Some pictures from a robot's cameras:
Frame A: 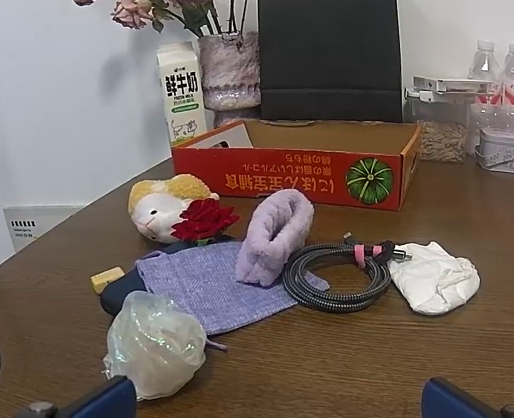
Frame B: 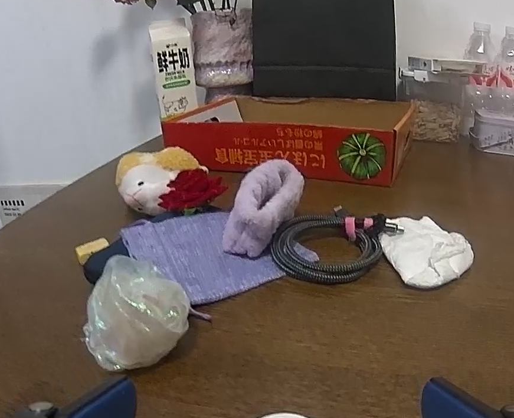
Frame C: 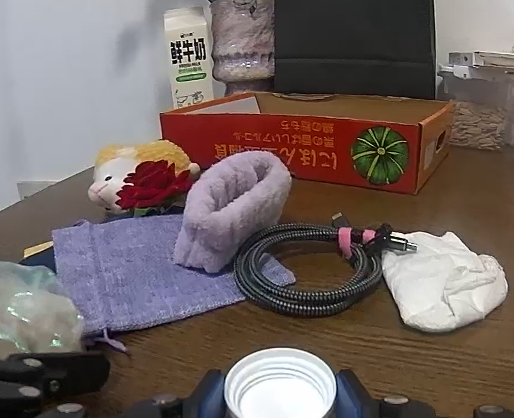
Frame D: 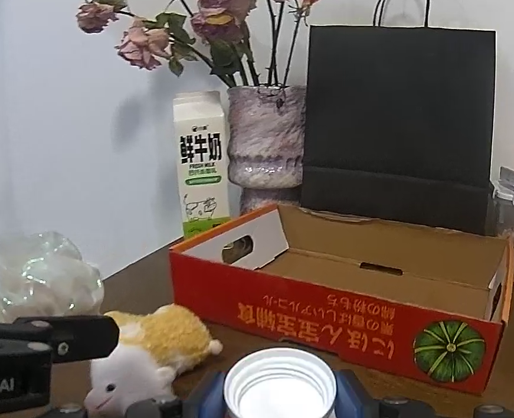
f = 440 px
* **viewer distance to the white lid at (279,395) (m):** 0.133
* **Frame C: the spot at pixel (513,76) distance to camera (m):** 0.532
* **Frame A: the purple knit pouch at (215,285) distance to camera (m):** 0.354
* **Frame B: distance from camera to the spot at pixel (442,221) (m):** 0.416
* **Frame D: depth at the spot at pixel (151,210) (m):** 0.892
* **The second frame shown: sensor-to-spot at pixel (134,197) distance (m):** 0.440
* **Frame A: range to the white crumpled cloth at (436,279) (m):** 0.340
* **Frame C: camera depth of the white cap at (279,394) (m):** 0.134
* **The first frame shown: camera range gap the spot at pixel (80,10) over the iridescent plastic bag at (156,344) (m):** 0.733
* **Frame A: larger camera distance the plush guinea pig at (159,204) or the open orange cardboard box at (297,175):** open orange cardboard box
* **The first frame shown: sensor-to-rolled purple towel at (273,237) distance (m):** 0.367
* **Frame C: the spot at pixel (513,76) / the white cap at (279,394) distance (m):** 0.592
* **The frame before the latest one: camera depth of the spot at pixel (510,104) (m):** 0.564
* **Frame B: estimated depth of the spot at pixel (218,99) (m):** 0.818
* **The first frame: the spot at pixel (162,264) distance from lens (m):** 0.350
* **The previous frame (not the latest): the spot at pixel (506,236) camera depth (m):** 0.314
